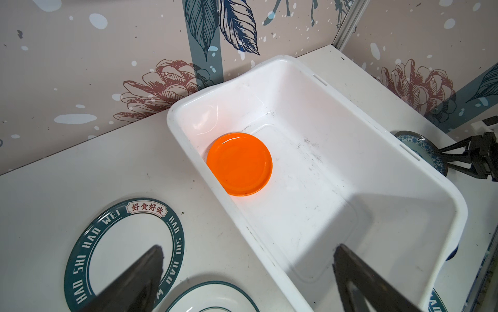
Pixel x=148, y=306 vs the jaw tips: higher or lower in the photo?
lower
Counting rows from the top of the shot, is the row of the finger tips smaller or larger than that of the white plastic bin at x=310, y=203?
larger
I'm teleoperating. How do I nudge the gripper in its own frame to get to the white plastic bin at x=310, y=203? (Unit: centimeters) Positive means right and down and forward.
(14.4, 18.5, 24.2)
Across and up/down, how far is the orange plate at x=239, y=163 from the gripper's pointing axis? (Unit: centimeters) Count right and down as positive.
(-1.5, 11.8)
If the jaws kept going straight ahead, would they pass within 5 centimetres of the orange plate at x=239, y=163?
no
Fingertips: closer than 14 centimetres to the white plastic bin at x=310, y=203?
no
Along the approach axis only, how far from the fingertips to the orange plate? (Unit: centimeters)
29.6
